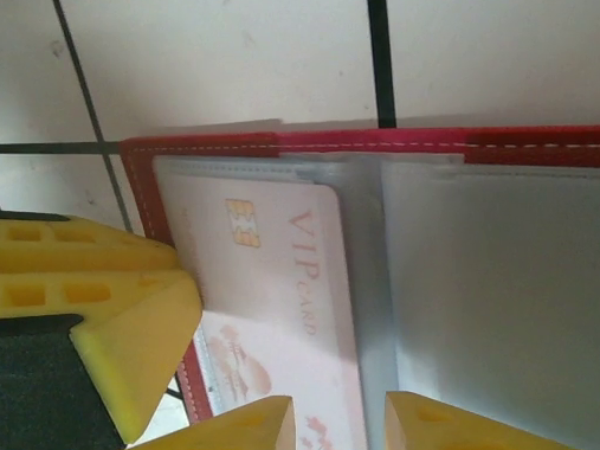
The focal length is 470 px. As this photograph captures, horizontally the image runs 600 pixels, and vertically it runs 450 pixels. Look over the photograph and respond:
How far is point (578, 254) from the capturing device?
0.241ft

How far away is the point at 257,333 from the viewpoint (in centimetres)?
12.1

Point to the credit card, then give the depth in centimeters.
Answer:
[288,301], 10.9 centimeters

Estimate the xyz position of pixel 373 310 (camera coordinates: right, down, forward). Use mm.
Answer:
(16, 18, 98)

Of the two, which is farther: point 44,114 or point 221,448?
point 44,114

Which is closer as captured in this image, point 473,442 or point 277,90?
point 473,442

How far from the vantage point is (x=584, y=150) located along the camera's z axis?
0.229 ft

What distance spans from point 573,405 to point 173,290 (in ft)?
0.300

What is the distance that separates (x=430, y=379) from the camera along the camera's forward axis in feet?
0.324

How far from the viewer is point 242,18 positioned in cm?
10.1

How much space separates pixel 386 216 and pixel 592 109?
3.9 centimetres

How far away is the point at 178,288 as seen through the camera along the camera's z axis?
0.120 meters

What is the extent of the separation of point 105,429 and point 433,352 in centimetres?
7.3

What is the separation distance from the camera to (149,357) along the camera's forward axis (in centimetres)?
10.9

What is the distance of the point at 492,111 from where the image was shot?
0.077 m

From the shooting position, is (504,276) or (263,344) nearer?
(504,276)

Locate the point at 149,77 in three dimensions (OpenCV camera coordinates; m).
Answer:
(-0.039, -0.038, 0.126)

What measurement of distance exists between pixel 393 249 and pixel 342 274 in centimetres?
1.2
